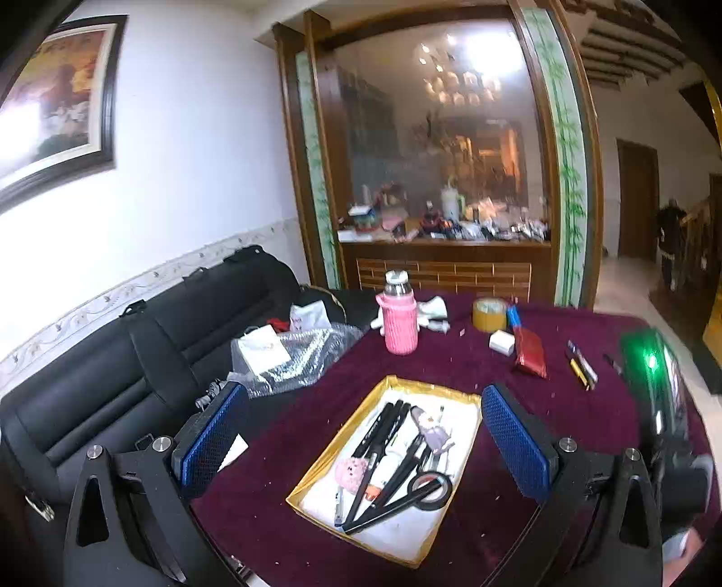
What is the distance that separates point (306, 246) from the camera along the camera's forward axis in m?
1.769

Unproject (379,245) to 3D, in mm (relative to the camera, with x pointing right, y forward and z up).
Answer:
(93, 1483, 328)

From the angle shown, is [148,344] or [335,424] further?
[148,344]

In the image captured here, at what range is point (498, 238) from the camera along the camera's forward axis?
1.209 meters

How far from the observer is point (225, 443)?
3.23 inches

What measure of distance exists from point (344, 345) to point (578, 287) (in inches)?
51.23

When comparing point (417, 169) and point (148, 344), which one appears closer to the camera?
point (148, 344)

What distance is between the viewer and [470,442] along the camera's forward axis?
0.365m

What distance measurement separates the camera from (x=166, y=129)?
984 millimetres

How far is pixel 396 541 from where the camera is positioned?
0.242 meters

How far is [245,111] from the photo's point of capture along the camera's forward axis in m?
1.429

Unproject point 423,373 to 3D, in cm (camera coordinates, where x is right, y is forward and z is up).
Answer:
(12.6, 55.5, -14.0)

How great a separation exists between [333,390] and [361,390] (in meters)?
0.057

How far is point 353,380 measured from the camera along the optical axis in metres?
0.563

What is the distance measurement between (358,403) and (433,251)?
3.341 feet

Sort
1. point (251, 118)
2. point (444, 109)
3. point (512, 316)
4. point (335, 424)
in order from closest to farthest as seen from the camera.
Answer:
1. point (335, 424)
2. point (512, 316)
3. point (444, 109)
4. point (251, 118)

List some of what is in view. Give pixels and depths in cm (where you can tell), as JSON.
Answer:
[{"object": "pink-sleeved bottle", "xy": [399, 323], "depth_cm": 59.6}, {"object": "black sofa", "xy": [90, 370]}]

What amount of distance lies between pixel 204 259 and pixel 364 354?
116.1 centimetres
